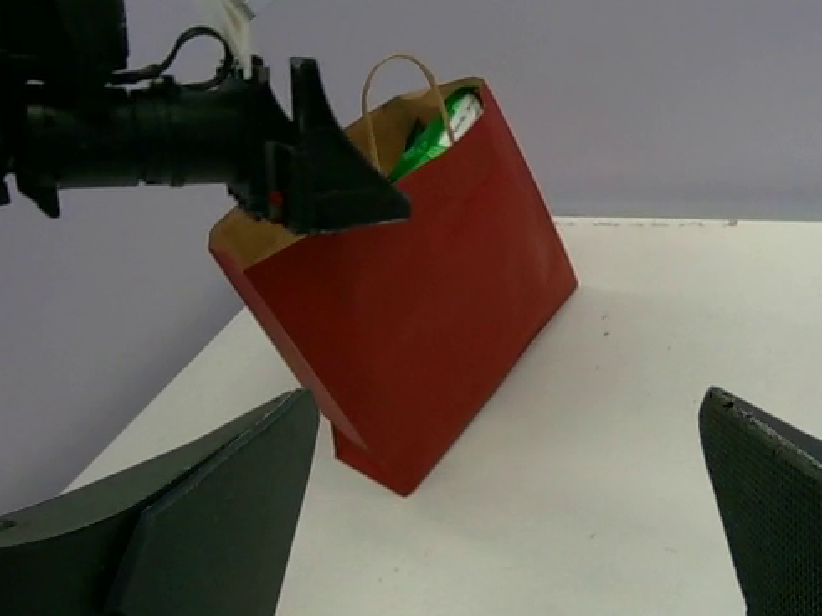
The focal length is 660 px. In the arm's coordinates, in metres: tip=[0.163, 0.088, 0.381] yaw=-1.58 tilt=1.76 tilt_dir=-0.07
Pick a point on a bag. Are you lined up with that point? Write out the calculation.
Bag: pixel (416, 302)
Going straight down, the gripper lands: below the picture
Error right in the picture: about -0.151 m
Error up in the picture: about 0.337 m
Picture right, in the arm's axes = (cos(yaw), sin(yaw)) = (cos(-1.58), sin(-1.58)) = (-0.009, -1.000)
Picture up, in the arm's axes = (-sin(yaw), cos(yaw)) = (1.000, -0.009)
Move = error right * picture right + error up * picture up = -0.151 * (-0.009, -1.000) + 0.337 * (1.000, -0.009) = (0.338, 0.148) m
Target = tip + move = (0.163, 0.088) + (0.338, 0.148) = (0.501, 0.236) m
Length of the move = sqrt(0.338^2 + 0.148^2) = 0.369 m
Lined up (within 0.02 m)? 0.369 >= 0.02, so no
